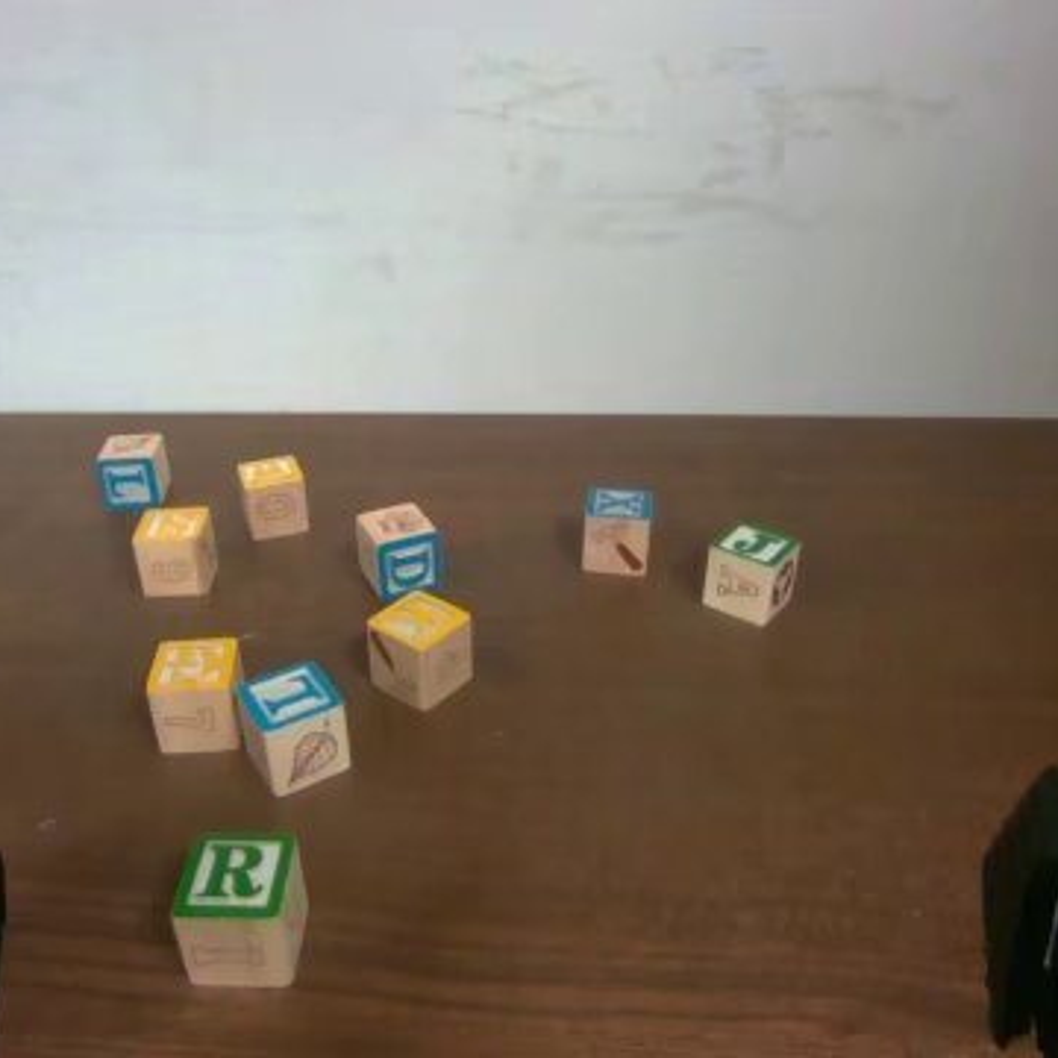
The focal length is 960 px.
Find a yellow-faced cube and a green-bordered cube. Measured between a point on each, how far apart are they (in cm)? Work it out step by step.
Yellow-faced cube: at (418, 633), depth: about 36.8 cm
Green-bordered cube: at (242, 909), depth: about 25.9 cm
Difference in the image plane: about 7.7 cm
Depth difference = 36.8 - 25.9 = 10.9 cm
Distance = sqrt(difference in the image plane^2 + depth difference^2) = sqrt(7.7^2 + 10.9^2) = 13.3 cm
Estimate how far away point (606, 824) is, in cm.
32.2
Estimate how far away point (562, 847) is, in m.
0.31
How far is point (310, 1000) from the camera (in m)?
0.27
